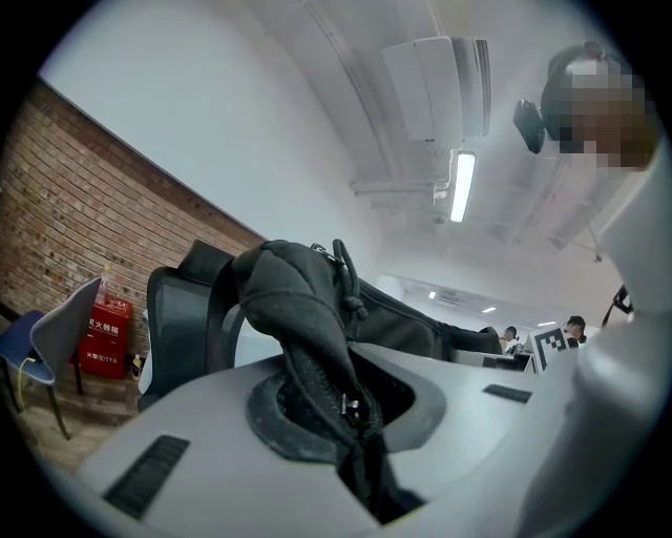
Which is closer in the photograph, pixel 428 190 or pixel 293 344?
pixel 293 344

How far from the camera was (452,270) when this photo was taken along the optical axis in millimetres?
2646

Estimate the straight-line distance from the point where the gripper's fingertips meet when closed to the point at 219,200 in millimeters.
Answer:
1259

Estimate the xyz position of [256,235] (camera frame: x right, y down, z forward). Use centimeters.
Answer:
(-70.3, -28.9, 133.5)

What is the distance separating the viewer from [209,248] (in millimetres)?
572

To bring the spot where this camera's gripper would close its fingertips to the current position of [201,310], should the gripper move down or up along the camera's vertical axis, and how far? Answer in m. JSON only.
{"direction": "down", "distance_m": 0.127}

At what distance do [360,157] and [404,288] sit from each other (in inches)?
194.14

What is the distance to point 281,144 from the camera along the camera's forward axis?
3.763 ft

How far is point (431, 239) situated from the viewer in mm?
2977

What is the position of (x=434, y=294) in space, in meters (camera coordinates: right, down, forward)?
(3.556, 0.963, 5.091)

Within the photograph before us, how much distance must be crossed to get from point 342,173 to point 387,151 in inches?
25.66

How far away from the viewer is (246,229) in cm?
124.3

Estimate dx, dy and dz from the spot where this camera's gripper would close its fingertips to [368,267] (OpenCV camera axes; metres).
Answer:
(0.663, -0.062, 3.035)

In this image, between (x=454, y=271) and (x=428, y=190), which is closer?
(x=428, y=190)

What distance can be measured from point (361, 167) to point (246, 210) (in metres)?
1.765

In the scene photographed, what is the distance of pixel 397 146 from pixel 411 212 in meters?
1.237

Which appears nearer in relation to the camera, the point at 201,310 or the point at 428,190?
the point at 201,310

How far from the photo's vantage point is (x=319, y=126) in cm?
138.7

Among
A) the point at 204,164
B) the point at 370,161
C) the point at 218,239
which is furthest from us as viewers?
the point at 370,161

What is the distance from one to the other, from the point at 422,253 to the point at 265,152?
3.117 metres

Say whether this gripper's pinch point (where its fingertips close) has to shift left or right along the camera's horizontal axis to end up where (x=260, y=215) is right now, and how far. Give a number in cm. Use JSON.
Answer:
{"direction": "left", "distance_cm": 61.6}

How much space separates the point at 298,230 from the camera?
1.572m

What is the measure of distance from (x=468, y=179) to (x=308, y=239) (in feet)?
6.184

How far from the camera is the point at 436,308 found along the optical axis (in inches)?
191.77

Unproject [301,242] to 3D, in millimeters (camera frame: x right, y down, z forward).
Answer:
(-346, -271, 1642)

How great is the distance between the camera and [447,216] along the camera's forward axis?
6.625 ft

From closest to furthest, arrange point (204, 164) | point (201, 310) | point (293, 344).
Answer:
point (293, 344)
point (201, 310)
point (204, 164)
